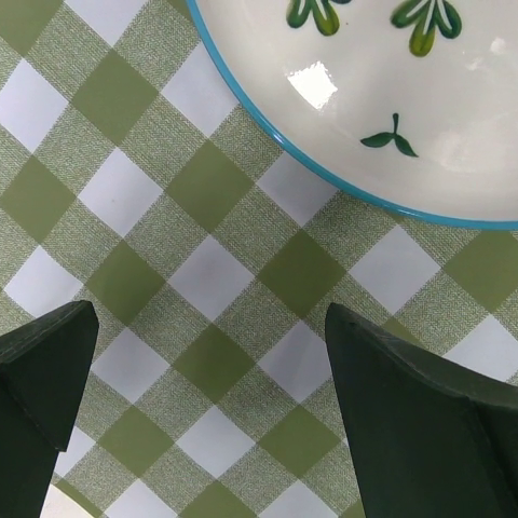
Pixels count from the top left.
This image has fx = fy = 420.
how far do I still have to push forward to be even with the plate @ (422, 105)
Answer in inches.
About 1.8 inches.
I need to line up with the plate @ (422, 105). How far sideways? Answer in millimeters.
Right by 69 millimeters.
